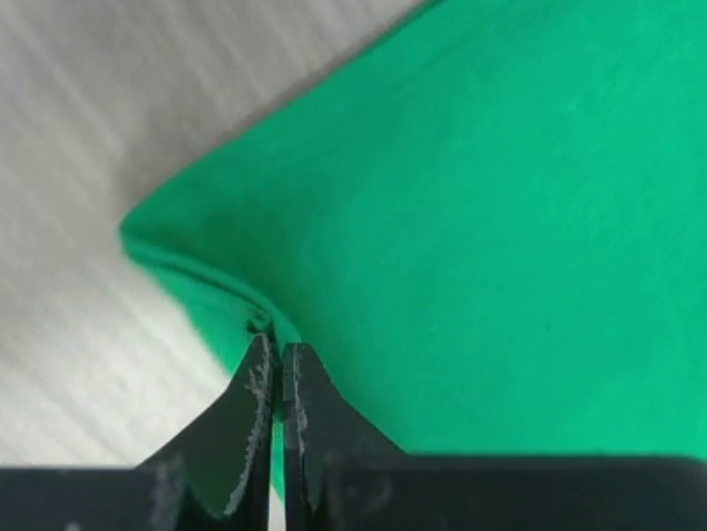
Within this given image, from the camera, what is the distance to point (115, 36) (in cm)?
19.3

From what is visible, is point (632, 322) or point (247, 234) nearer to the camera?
point (247, 234)

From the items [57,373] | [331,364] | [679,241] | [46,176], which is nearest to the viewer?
[46,176]

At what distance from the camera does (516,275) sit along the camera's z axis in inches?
10.16

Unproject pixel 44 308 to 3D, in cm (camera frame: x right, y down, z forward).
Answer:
(-10.0, 1.4, 21.5)

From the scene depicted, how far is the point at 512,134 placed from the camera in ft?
0.779

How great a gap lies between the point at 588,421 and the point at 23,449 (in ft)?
0.727

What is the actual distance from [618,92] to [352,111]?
3.70 inches

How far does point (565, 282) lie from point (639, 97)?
7.0 cm

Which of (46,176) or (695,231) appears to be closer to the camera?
(46,176)

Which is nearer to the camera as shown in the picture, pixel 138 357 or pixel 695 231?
pixel 138 357

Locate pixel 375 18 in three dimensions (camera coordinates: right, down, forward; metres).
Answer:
(0.006, -0.075, 0.212)

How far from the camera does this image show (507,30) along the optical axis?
0.224 meters

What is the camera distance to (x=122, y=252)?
8.50 inches

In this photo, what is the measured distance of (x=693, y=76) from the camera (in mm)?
249

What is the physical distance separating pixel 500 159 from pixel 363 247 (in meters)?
0.055

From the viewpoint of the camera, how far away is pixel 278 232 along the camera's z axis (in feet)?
0.747

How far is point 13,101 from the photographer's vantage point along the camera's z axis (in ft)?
0.628

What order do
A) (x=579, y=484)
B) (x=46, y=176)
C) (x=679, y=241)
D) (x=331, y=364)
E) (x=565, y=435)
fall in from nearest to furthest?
(x=579, y=484), (x=46, y=176), (x=331, y=364), (x=679, y=241), (x=565, y=435)

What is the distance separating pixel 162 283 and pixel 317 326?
56mm

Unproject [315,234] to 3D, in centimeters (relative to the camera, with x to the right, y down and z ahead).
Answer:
(-1.3, -1.0, 23.1)

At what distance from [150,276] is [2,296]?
4.7cm

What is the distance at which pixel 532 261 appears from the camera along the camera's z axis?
0.258m
